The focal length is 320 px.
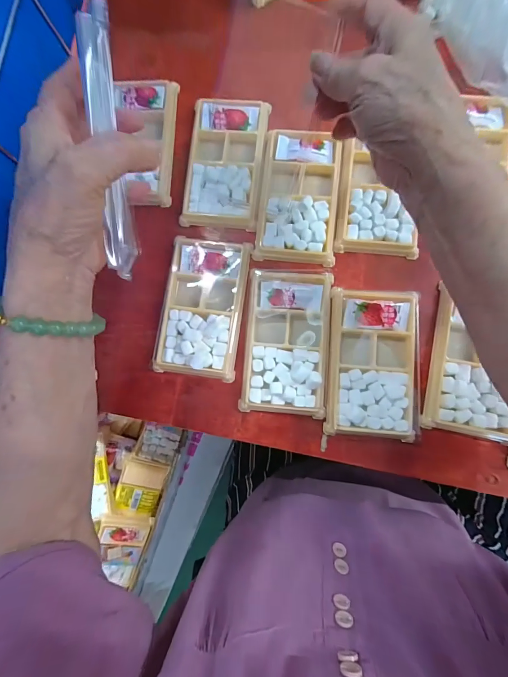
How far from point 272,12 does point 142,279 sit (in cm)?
32.6

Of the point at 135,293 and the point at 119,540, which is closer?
the point at 135,293

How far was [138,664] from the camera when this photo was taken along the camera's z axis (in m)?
0.20

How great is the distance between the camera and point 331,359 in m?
0.30

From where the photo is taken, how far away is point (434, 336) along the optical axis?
0.974 ft

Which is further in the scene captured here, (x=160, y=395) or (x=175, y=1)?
(x=175, y=1)

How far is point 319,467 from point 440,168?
361mm

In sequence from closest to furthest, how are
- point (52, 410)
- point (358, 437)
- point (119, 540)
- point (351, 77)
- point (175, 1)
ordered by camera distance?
point (351, 77) → point (52, 410) → point (358, 437) → point (175, 1) → point (119, 540)

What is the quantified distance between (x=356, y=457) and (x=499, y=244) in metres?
0.20

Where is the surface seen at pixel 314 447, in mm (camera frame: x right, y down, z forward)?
(57, 102, 297)

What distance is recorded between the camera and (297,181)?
0.32 meters

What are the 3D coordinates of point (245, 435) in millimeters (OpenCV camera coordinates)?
(-8, 93, 302)

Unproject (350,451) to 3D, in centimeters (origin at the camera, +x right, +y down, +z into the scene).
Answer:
(9.0, 10.5, 29.4)

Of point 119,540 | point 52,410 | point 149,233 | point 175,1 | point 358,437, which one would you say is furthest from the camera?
point 119,540

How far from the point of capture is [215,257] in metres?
0.31

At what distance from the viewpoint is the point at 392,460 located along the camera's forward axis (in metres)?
0.29

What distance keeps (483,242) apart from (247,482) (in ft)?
1.38

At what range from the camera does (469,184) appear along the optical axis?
0.561 feet

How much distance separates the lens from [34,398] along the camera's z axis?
203 mm

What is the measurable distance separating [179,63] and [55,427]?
0.41 metres

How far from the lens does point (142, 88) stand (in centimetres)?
33.2

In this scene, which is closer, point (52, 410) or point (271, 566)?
point (52, 410)

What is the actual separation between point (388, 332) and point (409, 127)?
0.17 m
